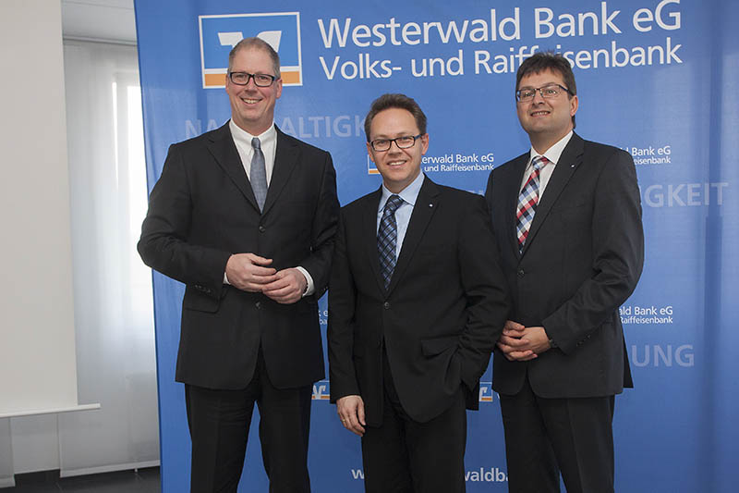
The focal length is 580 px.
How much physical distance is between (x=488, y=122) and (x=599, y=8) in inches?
29.5

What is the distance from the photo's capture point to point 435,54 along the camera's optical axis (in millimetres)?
2875

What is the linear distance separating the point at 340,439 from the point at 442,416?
1.33 meters

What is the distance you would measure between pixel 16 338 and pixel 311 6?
210cm

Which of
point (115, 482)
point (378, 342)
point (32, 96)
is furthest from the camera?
point (115, 482)

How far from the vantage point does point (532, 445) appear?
1.92m

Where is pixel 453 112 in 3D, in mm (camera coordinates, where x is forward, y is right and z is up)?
(2908, 418, 669)

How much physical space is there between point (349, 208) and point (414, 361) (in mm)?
555

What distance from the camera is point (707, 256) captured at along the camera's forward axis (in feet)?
9.29

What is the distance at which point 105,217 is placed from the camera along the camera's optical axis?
13.2 ft

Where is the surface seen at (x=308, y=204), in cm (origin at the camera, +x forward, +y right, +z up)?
(201, -21, 14)

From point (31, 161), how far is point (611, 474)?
2689mm

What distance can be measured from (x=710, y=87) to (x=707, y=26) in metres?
0.29

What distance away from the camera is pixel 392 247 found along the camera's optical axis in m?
1.85

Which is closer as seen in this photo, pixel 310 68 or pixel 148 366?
pixel 310 68

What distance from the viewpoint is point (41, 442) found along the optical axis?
393 centimetres

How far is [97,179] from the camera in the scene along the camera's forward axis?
401cm

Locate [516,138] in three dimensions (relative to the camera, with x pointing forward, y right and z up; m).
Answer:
(2.92, 0.74, 0.54)

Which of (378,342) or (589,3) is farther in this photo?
(589,3)

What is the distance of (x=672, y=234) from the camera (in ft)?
9.32

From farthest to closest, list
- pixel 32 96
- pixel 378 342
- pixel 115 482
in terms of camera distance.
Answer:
pixel 115 482 > pixel 32 96 > pixel 378 342

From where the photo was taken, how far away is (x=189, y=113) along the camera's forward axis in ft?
9.59

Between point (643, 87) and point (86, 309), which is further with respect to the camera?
point (86, 309)
